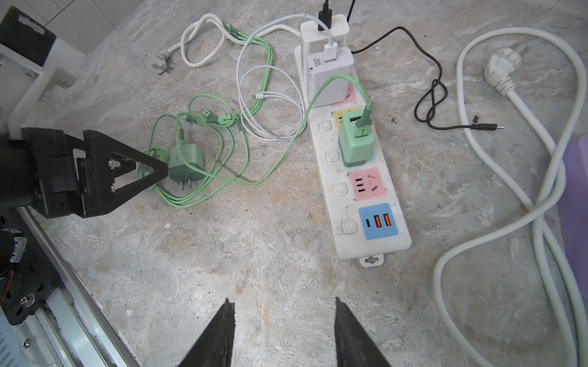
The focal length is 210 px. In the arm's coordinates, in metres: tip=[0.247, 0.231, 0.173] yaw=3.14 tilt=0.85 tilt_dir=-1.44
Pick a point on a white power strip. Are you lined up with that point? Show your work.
White power strip: at (366, 218)
Spot straight below the gripper: (301, 295)
Error right in the picture ≈ 0.077 m
Error up in the picture ≈ 0.074 m
Picture right, in the arm's axes = (cos(yaw), sin(yaw)) = (cos(3.14), sin(3.14)) = (-1.000, 0.002)
Picture up, in the arm's axes = (-sin(yaw), cos(yaw)) = (-0.002, -1.000)
Move = error right × picture right + error up × picture up = 0.077 × (-1.000, 0.002) + 0.074 × (-0.002, -1.000) = (-0.077, -0.074) m
Target = tip + move = (0.247, 0.231) + (-0.077, -0.074) = (0.170, 0.157) m
Length of the move = √((-0.077)² + (-0.074)²) = 0.107 m
Lined up (within 0.02 m)? 0.107 ≥ 0.02, so no
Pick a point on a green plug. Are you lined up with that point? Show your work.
Green plug: at (356, 134)
Spot straight below the gripper: (301, 295)
Error right in the picture ≈ 0.065 m
Error up in the picture ≈ 0.140 m
Picture right, in the arm's axes = (cos(yaw), sin(yaw)) = (cos(3.14), sin(3.14)) = (-1.000, 0.002)
Picture up, in the arm's axes = (-sin(yaw), cos(yaw)) = (-0.002, -1.000)
Move = error right × picture right + error up × picture up = 0.065 × (-1.000, 0.002) + 0.140 × (-0.002, -1.000) = (-0.065, -0.140) m
Target = tip + move = (0.247, 0.231) + (-0.065, -0.140) = (0.182, 0.091) m
Length of the move = √((-0.065)² + (-0.140)²) = 0.154 m
Lined up (within 0.02 m)? 0.154 ≥ 0.02, so no
